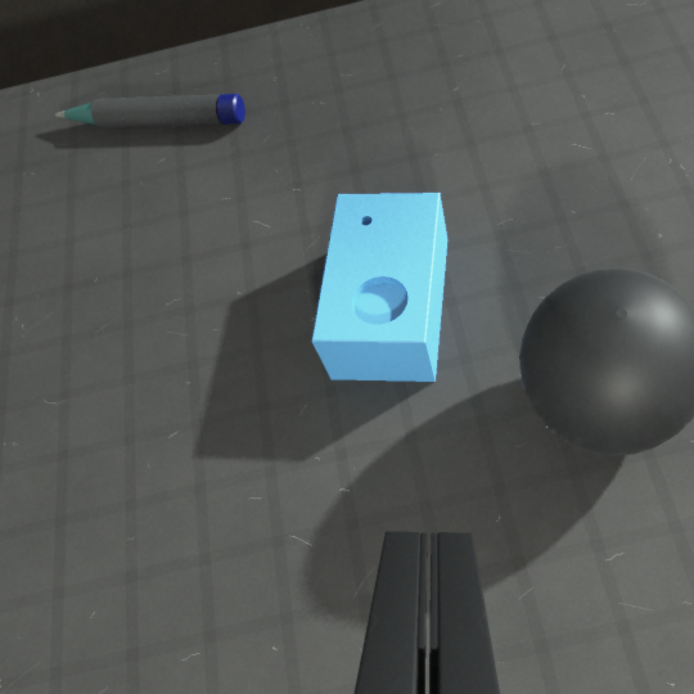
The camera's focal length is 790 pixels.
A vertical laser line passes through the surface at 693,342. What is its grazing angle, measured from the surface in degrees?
42
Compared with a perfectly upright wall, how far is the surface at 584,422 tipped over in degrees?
20
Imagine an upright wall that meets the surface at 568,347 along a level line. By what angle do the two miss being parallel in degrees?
53
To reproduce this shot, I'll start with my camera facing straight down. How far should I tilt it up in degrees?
32
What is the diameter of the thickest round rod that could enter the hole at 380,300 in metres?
0.02
